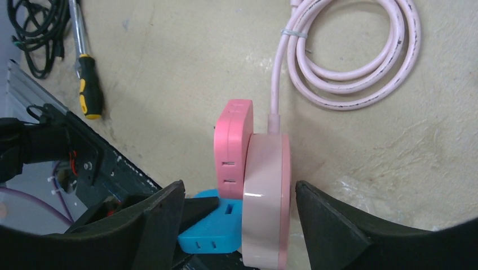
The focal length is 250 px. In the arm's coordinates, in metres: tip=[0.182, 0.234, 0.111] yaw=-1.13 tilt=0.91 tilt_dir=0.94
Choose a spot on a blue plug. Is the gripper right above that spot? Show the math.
Blue plug: pixel (211, 237)
Going straight down, the gripper lands at: (240, 181)
Offset right in the picture ≈ -0.032 m
Offset up in the picture ≈ -0.047 m
Picture right, in the arm's axes = (cos(yaw), sin(yaw)) = (cos(-1.13), sin(-1.13)) = (0.427, -0.904)
Picture up, in the arm's axes = (-sin(yaw), cos(yaw)) = (0.904, 0.427)
Move = offset right * picture right + offset up * picture up = -0.032 * (0.427, -0.904) + (-0.047) * (0.904, 0.427) = (-0.056, 0.009) m
Target = tip + move = (0.182, 0.234) + (-0.056, 0.009) = (0.126, 0.243) m
Distance to move = sqrt((-0.056)^2 + 0.009^2) = 0.057 m
Lined up (within 0.02 m)? 0.057 >= 0.02, so no
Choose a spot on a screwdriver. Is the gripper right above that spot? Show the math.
Screwdriver: pixel (92, 98)
Going straight down, the gripper lands at: (240, 181)
Offset right in the picture ≈ -0.307 m
Offset up in the picture ≈ 0.076 m
Picture right, in the arm's axes = (cos(yaw), sin(yaw)) = (cos(-1.13), sin(-1.13)) = (0.427, -0.904)
Picture up, in the arm's axes = (-sin(yaw), cos(yaw)) = (0.904, 0.427)
Move = offset right * picture right + offset up * picture up = -0.307 * (0.427, -0.904) + 0.076 * (0.904, 0.427) = (-0.062, 0.310) m
Target = tip + move = (0.182, 0.234) + (-0.062, 0.310) = (0.120, 0.544) m
Distance to move = sqrt((-0.062)^2 + 0.310^2) = 0.316 m
Lined up (within 0.02 m)? 0.316 >= 0.02, so no
